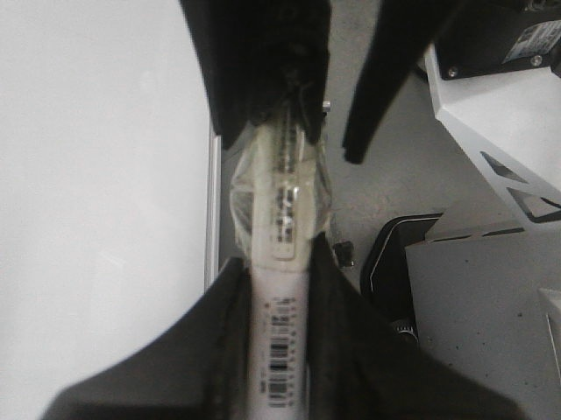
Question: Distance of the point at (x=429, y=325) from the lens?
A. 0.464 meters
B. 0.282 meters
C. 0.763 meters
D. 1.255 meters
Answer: C. 0.763 meters

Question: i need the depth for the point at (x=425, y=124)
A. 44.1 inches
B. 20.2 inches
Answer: A. 44.1 inches

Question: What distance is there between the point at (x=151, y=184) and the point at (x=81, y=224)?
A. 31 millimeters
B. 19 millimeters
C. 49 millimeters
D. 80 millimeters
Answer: D. 80 millimeters

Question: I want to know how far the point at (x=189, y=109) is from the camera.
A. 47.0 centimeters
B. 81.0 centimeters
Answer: A. 47.0 centimeters

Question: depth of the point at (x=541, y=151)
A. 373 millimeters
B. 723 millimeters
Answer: A. 373 millimeters

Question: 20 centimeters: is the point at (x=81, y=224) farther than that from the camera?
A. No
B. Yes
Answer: B. Yes

